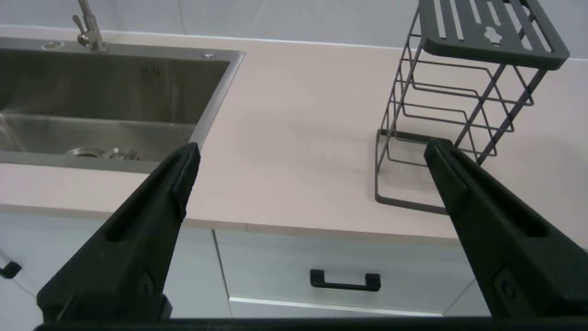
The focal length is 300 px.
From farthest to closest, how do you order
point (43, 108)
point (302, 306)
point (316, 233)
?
point (43, 108), point (302, 306), point (316, 233)

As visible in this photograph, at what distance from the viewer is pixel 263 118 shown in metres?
0.479

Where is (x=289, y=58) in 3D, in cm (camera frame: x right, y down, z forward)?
(-0.8, -24.0, 65.4)

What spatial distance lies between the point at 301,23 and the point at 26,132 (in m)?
0.660

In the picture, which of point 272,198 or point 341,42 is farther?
point 341,42

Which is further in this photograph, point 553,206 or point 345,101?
point 345,101

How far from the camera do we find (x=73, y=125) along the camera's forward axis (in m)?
0.690

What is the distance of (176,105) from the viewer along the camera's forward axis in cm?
67.9

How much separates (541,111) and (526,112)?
0.034 m

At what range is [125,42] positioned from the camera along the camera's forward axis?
684 mm

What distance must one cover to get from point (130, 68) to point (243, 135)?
1.241 ft

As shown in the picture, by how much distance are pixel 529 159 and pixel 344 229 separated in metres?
0.321

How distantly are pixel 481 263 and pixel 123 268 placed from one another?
99 mm

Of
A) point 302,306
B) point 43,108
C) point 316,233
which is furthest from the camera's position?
point 43,108

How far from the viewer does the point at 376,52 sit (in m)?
0.716

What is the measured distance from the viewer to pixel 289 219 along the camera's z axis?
334 millimetres

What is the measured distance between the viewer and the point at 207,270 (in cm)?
42.7

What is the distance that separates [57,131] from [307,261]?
640 millimetres

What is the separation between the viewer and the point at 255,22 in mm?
711

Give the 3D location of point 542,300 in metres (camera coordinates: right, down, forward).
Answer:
(0.056, 0.029, 0.068)

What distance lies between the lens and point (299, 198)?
1.176ft

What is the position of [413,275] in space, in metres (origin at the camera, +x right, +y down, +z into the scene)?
(0.163, 0.143, 0.411)

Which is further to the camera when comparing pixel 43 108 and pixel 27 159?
pixel 43 108
